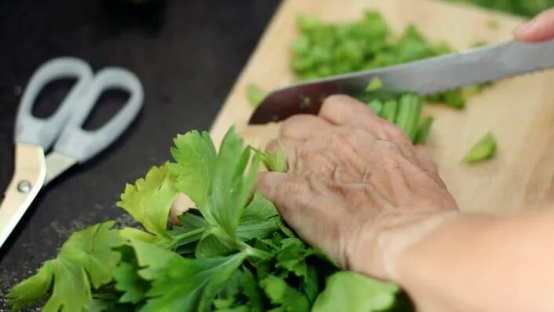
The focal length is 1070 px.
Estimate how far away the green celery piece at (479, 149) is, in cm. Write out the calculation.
Edge pixels: (464, 163), (493, 134)
Physical span ≈ 2.4 cm
Span in the image = √((493 − 464)² + (163 − 134)²) = 41 px
Distance from the camera = focal length × physical span ÷ span in the image = 1070 × 2.4 ÷ 41 = 62.6 cm
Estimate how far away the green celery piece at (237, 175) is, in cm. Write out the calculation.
Edge pixels: (231, 128), (234, 236)
Physical span ≈ 5.2 cm
Span in the image = √((234 − 231)² + (236 − 128)²) = 108 px
Distance from the camera = focal length × physical span ÷ span in the image = 1070 × 5.2 ÷ 108 = 51.5 cm
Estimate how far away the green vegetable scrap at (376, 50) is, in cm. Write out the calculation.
Edge pixels: (290, 60), (462, 92)
Physical span ≈ 11.2 cm
Span in the image = √((462 − 290)² + (92 − 60)²) = 175 px
Distance from the camera = focal length × physical span ÷ span in the image = 1070 × 11.2 ÷ 175 = 68.5 cm
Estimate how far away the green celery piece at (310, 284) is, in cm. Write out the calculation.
Edge pixels: (312, 264), (312, 304)
Physical span ≈ 1.9 cm
Span in the image = 304 − 264 = 40 px
Distance from the camera = focal length × physical span ÷ span in the image = 1070 × 1.9 ÷ 40 = 50.8 cm
